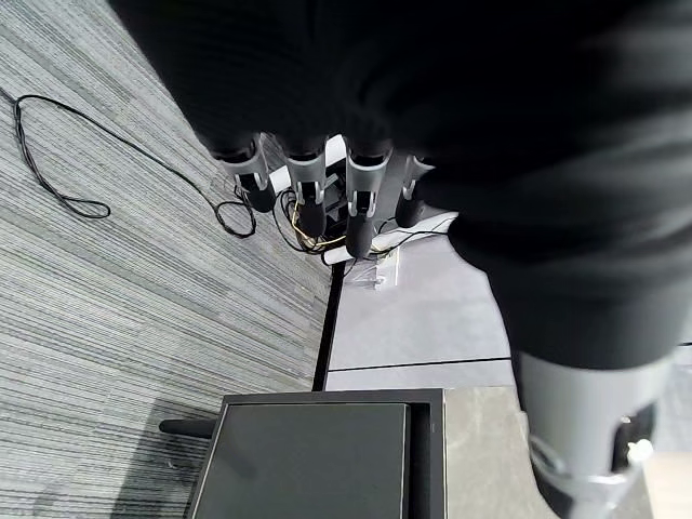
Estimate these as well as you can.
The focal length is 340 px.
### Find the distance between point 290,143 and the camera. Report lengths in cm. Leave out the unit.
11.6

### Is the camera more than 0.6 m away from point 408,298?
yes

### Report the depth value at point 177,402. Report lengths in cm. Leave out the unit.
74.0

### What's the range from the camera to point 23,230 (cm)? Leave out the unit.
58.0

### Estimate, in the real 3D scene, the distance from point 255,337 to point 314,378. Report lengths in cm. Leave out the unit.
26.6

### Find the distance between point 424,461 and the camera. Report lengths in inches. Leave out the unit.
14.2

